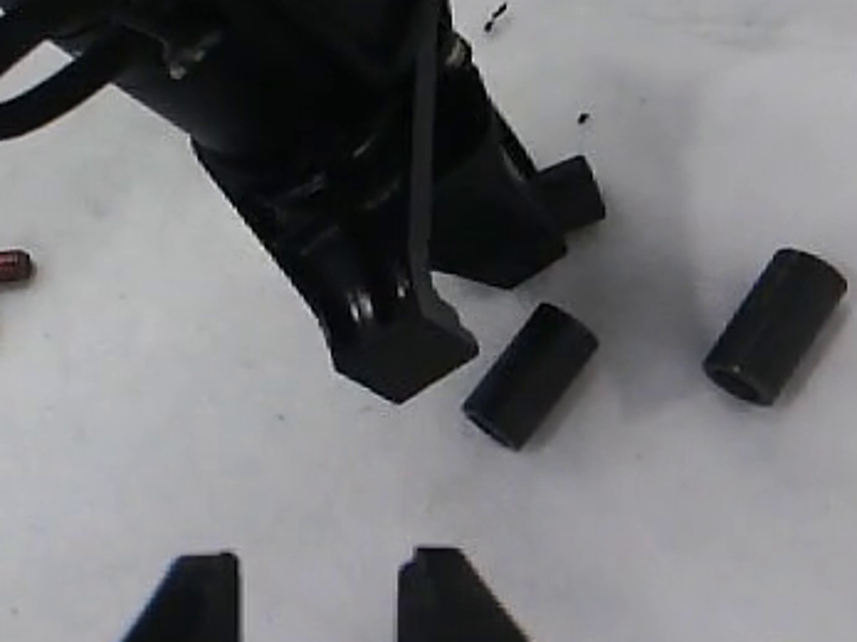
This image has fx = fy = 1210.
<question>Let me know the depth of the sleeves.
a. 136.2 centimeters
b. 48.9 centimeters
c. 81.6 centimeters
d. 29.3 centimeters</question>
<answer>d</answer>
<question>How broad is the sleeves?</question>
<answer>1.8 centimeters.</answer>
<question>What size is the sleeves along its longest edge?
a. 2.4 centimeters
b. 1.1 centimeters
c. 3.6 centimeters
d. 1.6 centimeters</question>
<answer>c</answer>
